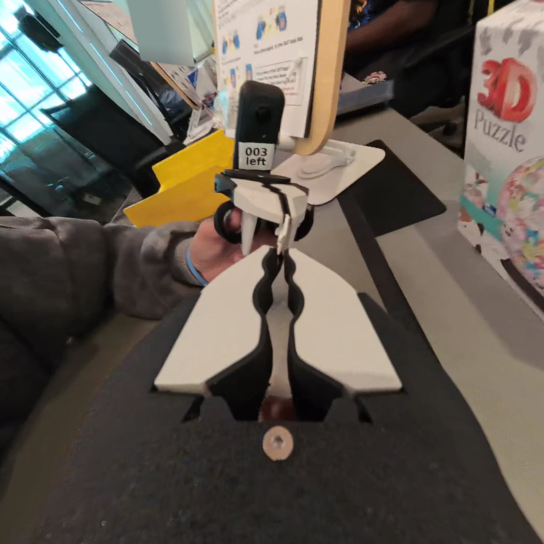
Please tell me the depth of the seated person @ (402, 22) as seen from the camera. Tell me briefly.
Close to 0.816 m.
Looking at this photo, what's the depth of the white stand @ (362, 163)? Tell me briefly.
0.448 m, roughly.
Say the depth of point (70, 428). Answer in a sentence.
That's 0.364 m.
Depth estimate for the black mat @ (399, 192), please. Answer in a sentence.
I'd say 0.368 m.
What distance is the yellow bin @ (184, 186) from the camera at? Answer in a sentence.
I'd estimate 0.520 m.
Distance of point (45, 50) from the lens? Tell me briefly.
2.891 m from the camera.
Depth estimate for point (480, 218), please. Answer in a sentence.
I'd estimate 0.233 m.
